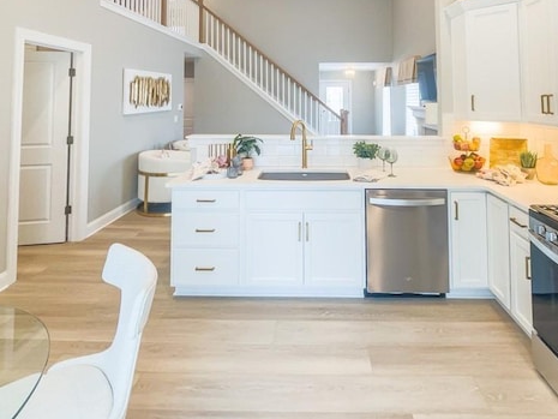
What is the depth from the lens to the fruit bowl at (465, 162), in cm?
352.7
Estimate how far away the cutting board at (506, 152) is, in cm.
344.9
